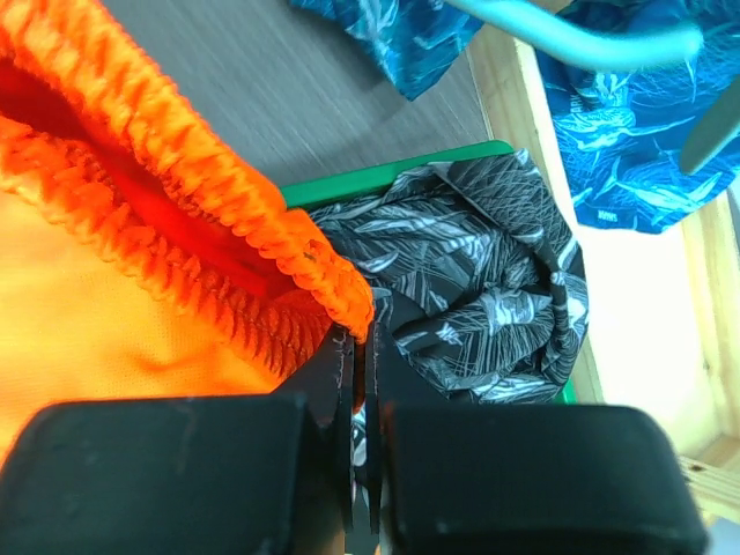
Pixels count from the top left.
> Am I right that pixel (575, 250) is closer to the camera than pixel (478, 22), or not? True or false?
false
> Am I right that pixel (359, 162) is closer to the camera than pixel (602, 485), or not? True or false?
false
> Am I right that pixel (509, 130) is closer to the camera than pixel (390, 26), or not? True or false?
false
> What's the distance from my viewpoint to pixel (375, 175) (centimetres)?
~25.8 cm
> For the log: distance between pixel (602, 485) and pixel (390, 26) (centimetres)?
~26.4 cm
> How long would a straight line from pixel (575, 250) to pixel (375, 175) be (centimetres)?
~13.4 cm
